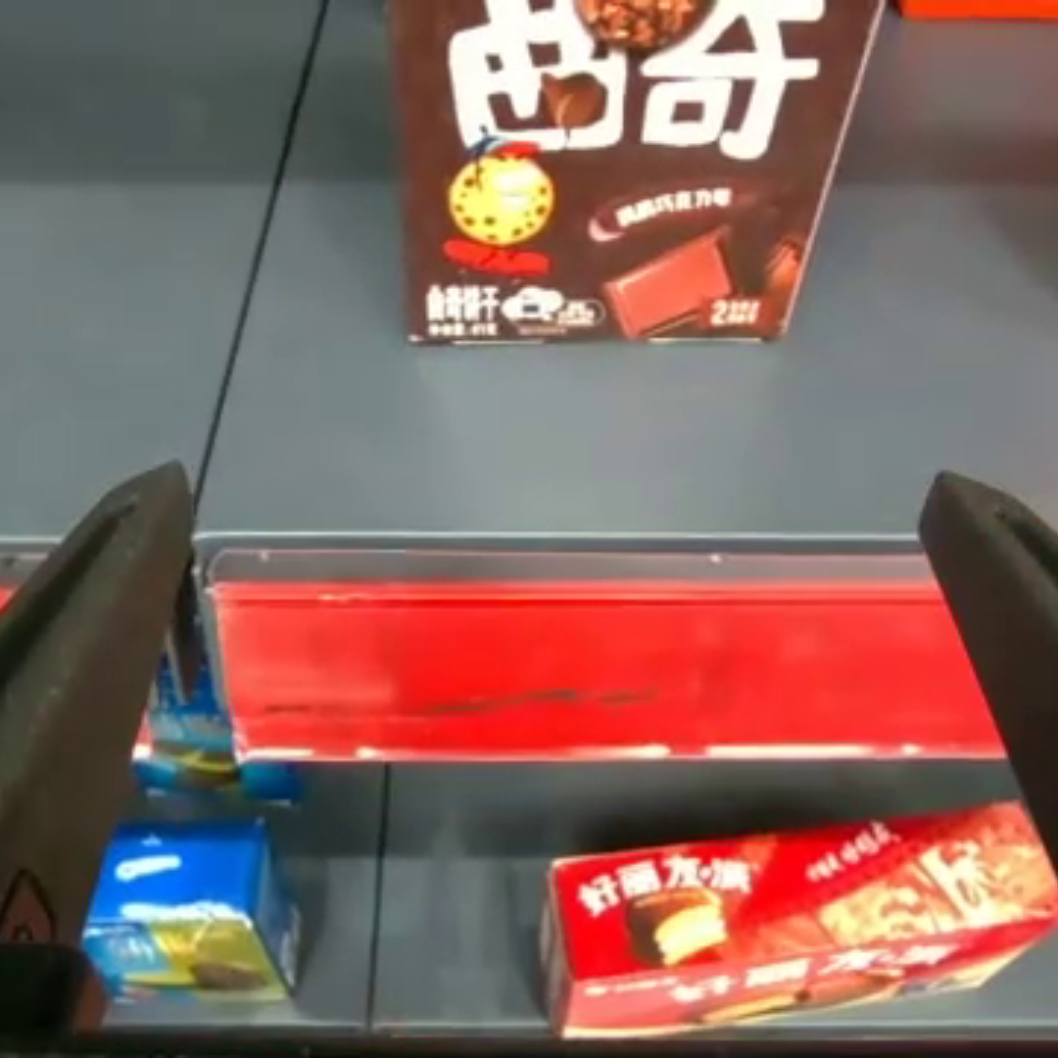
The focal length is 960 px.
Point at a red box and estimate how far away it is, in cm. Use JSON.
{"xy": [706, 936], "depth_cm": 44.2}
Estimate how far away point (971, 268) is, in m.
0.252
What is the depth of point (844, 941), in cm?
44.1
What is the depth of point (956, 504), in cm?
11.6
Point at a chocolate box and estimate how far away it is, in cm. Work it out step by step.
Pixel: (621, 121)
Opposite edges: (404, 171), (830, 171)
Apparent size = 830 - 404 = 426 px
Physical size ≈ 8.8 cm
Distance = focal length × physical size / apparent size = 960 × 8.8 / 426 = 19.8 cm
